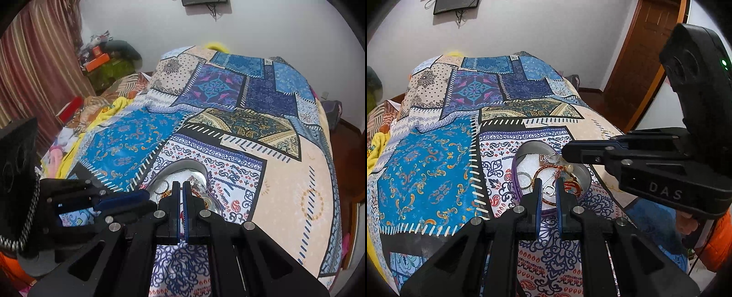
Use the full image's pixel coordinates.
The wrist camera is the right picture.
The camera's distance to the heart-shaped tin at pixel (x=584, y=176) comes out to 7 in.
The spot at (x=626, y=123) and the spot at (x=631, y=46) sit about 44 in from each other.
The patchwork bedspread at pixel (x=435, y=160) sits 6 in from the camera.
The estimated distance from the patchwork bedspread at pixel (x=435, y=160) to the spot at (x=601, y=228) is 9 in.
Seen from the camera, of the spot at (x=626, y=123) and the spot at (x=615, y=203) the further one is the spot at (x=626, y=123).
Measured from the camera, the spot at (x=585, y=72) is 67 in away.
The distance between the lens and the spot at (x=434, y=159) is 6 in.
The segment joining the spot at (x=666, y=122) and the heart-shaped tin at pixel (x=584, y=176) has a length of 43 in.
